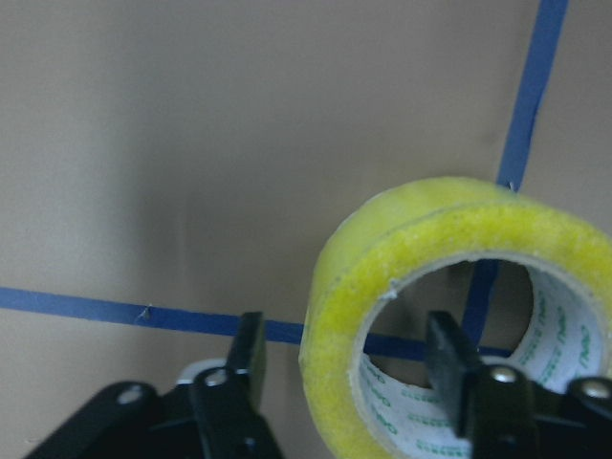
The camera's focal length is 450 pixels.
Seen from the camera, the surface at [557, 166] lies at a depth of 170 mm.
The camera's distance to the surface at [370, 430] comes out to 146 mm.
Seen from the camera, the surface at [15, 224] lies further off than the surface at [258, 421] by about 95 mm.
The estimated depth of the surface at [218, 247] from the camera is 181 mm.
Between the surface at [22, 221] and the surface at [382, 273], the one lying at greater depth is the surface at [22, 221].
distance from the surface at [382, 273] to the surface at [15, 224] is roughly 150 mm
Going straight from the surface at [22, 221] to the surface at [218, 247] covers 80 mm.
